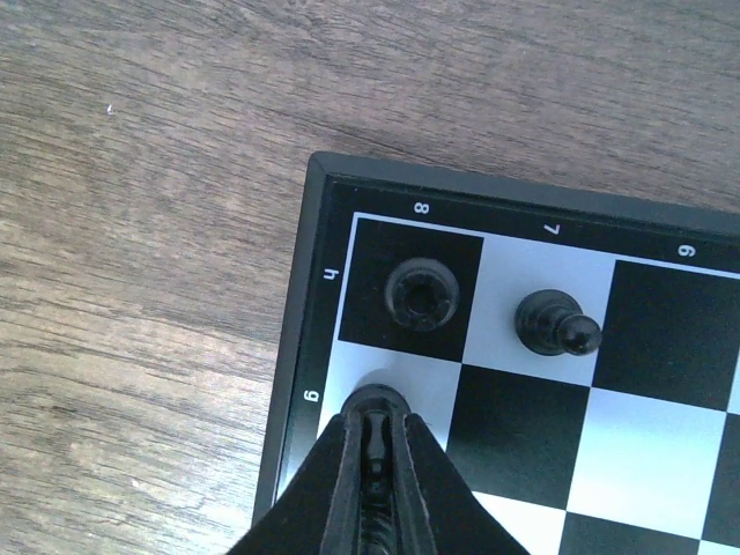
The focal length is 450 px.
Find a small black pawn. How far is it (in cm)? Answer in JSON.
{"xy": [553, 326], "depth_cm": 9.6}
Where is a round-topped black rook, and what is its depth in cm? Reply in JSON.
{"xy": [422, 289], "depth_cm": 10.5}
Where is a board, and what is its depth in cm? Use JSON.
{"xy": [605, 450], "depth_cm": 10.9}
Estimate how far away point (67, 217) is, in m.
0.139
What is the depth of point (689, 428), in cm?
10.7
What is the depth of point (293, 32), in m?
0.130
